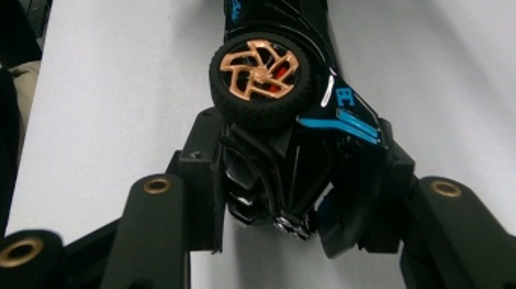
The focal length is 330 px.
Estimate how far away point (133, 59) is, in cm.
16.3
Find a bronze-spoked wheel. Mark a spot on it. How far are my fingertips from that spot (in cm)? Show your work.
Where the fingertips would meet: pixel (273, 126), depth ≈ 11.2 cm
Bronze-spoked wheel: pixel (261, 65), depth ≈ 7.6 cm
Forward = object depth - fingertip depth = 7.6 - 11.2 = -3.6 cm
Right of the fingertips ≈ -0.6 cm
Down from the fingertips ≈ -1.6 cm
Distance = √(forward² + right² + down²) = √((-3.6)² + (-0.6)² + (-1.6)²) = 4.0 cm
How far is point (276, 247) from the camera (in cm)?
11.5
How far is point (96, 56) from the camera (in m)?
0.165
